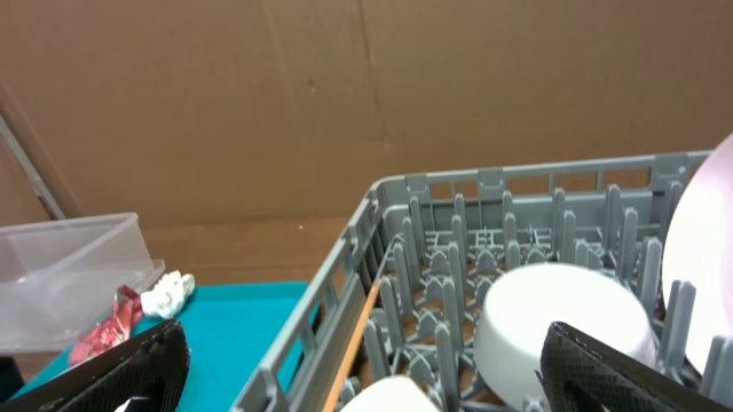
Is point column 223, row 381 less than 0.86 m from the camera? yes
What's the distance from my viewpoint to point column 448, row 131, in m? 0.575 m.
